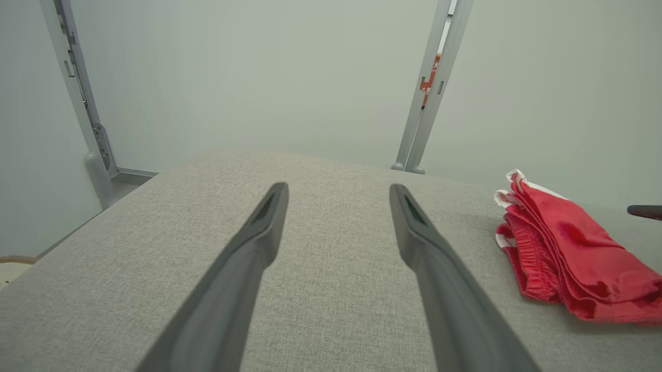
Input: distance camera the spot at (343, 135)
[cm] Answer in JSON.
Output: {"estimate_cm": 78.1}
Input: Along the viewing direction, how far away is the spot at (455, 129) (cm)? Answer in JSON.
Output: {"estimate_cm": 73.6}
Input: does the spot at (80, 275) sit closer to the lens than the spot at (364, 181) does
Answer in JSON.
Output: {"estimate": true}
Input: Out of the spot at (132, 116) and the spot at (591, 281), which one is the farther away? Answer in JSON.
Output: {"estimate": "spot at (132, 116)"}
